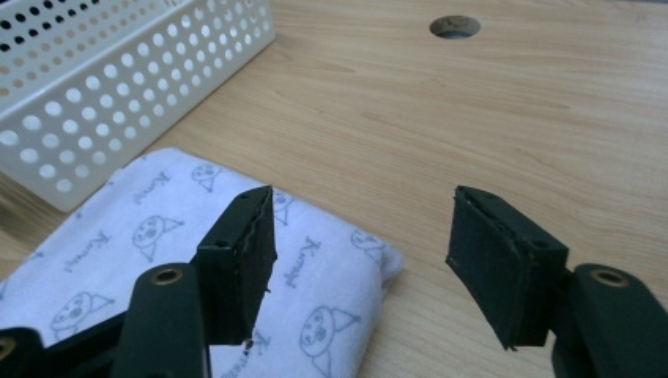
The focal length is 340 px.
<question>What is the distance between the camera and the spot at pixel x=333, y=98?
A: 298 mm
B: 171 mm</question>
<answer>A: 298 mm</answer>
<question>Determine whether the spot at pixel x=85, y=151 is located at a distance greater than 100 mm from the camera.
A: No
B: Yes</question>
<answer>B: Yes</answer>
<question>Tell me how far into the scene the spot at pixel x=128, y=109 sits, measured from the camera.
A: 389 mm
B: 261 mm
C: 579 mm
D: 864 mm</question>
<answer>B: 261 mm</answer>
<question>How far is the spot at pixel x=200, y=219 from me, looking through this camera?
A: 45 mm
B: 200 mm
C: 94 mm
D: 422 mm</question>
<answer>B: 200 mm</answer>
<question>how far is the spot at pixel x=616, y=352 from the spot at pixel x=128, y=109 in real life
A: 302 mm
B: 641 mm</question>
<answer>A: 302 mm</answer>
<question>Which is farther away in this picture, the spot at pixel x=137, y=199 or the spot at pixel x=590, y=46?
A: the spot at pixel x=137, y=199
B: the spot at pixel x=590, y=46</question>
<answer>B: the spot at pixel x=590, y=46</answer>
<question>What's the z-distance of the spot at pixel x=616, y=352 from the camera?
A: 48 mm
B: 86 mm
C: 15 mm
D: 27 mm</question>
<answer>A: 48 mm</answer>
